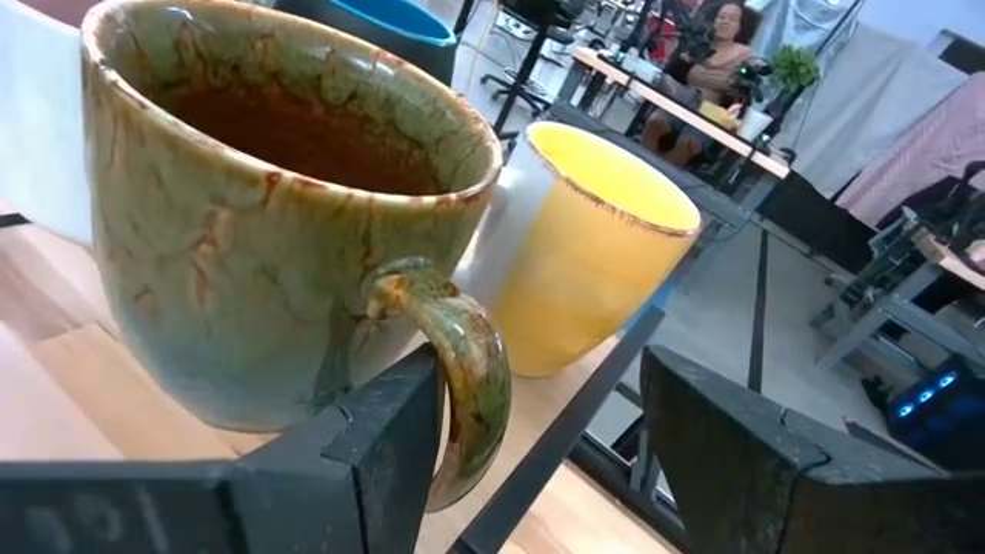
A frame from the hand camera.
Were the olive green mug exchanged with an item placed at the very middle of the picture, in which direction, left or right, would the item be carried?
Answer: left
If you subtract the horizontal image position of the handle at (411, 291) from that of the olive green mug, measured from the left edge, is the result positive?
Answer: no
